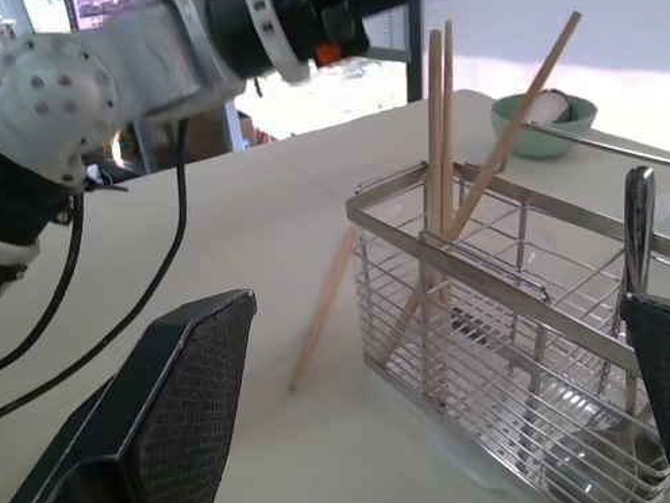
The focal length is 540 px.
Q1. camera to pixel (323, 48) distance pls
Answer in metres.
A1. It's about 0.264 metres away.

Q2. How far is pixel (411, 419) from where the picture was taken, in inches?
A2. Roughly 13.5 inches.

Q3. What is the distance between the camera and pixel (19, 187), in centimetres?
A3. 25.8 centimetres.

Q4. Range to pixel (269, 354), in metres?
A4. The depth is 0.413 metres.

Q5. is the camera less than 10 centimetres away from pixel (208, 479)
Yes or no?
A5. yes

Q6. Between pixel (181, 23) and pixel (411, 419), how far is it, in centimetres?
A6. About 26.4 centimetres.

